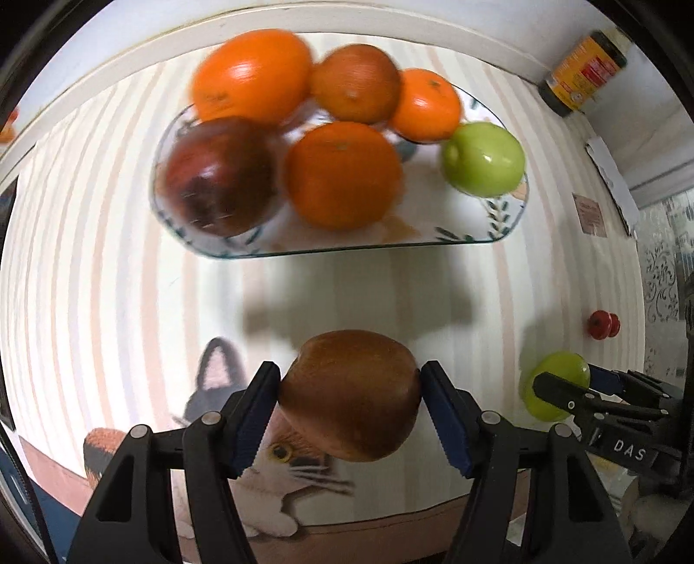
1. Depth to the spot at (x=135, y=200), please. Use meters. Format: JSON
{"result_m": 0.151}
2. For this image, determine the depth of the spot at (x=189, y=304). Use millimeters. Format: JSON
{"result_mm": 151}
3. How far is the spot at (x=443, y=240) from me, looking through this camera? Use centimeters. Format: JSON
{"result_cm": 14.5}
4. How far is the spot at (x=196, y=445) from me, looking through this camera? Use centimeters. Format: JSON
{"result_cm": 5.6}
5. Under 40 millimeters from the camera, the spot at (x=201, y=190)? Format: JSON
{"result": false}
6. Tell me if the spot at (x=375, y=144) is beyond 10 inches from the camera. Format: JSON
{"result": false}
